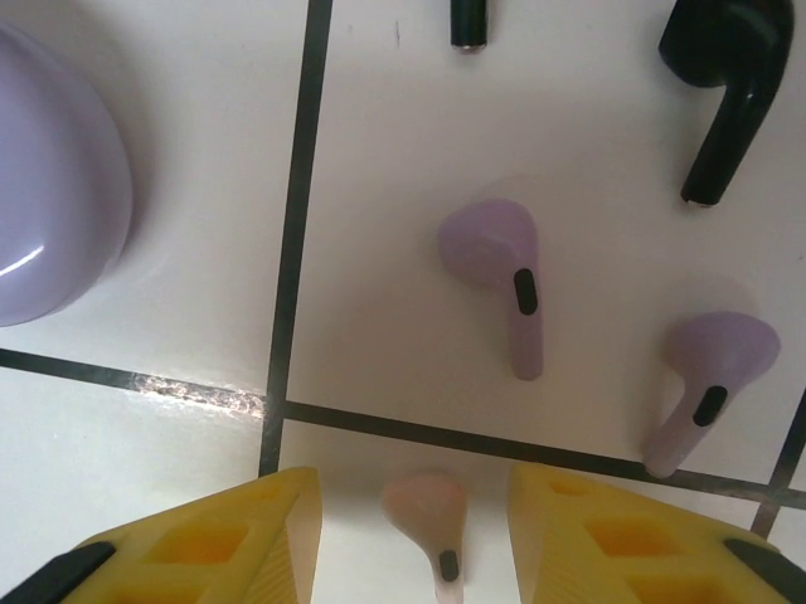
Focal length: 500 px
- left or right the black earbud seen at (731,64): right
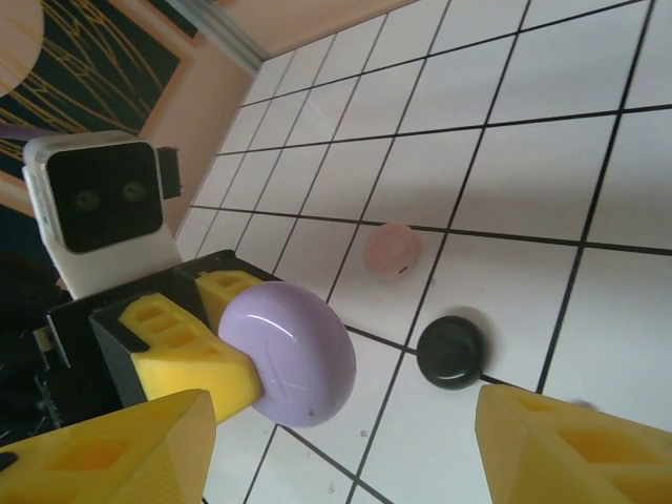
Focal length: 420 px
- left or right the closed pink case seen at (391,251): right
